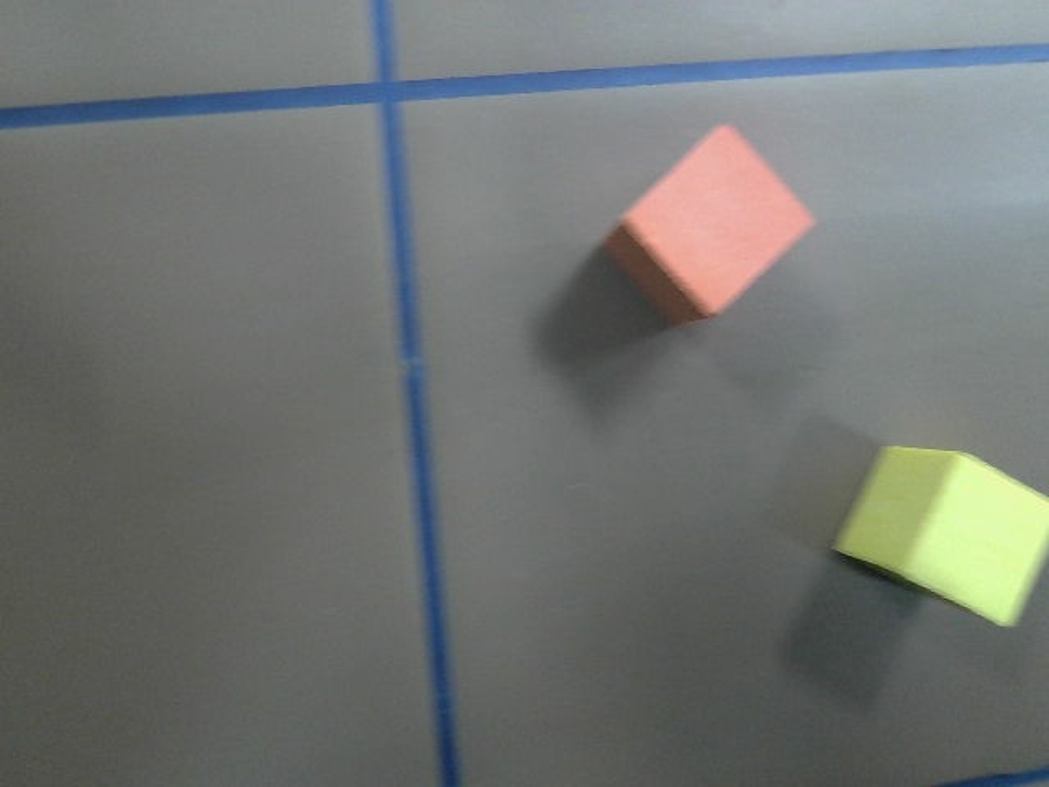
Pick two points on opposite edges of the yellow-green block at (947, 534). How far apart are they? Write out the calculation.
Real size ≈ 6.4 cm
Opposite edges: (924, 586), (981, 461)
Apparent size = √((981 − 924)² + (586 − 461)²) = 137 px
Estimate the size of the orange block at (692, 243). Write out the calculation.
Real size ≈ 7.9 cm
Opposite edges: (642, 290), (771, 171)
Apparent size = √((771 − 642)² + (290 − 171)²) = 176 px
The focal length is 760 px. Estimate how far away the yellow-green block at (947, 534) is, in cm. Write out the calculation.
Depth = focal length × real size / apparent size = 760 × 6.4 / 137 = 35.5 cm
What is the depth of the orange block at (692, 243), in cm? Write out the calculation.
Depth = focal length × real size / apparent size = 760 × 7.9 / 176 = 34.1 cm
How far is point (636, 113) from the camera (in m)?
0.387
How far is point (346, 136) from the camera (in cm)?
37.0
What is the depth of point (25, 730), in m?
0.354
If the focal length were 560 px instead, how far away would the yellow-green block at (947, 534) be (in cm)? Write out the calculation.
Depth = focal length × real size / apparent size = 560 × 6.4 / 137 = 26.2 cm
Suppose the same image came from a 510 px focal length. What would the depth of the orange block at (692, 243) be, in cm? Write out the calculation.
Depth = focal length × real size / apparent size = 510 × 7.9 / 176 = 22.9 cm
